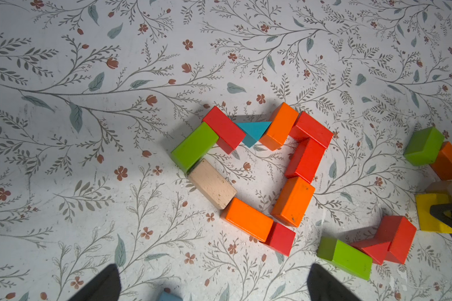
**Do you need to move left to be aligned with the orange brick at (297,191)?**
no

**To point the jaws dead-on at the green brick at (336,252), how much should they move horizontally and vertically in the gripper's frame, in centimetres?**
16.5 cm right; 12.7 cm down

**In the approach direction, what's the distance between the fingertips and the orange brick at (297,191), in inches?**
6.2 in

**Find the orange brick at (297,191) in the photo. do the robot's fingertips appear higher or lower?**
lower

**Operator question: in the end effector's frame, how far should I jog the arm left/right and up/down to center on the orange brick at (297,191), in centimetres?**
11.6 cm right; 6.2 cm down

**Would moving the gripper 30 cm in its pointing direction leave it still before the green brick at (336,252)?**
no

